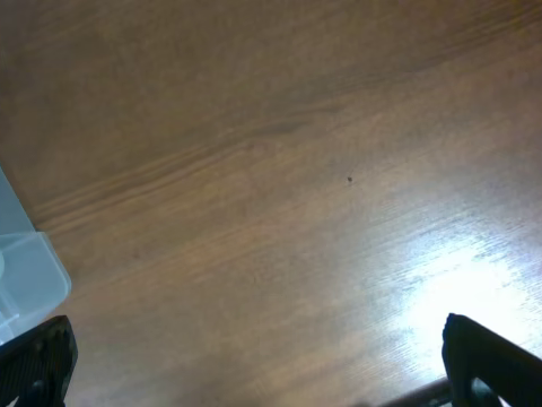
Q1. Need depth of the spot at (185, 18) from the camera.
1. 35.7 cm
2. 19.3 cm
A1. 1

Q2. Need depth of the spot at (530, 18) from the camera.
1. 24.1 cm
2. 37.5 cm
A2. 2

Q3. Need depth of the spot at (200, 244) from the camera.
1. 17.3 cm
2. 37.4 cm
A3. 2

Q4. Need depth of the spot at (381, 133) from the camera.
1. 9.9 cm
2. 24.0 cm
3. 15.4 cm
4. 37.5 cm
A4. 4

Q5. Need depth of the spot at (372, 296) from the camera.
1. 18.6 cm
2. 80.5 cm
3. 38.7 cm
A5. 3

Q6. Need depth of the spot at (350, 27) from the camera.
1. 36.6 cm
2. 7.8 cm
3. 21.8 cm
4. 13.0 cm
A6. 1

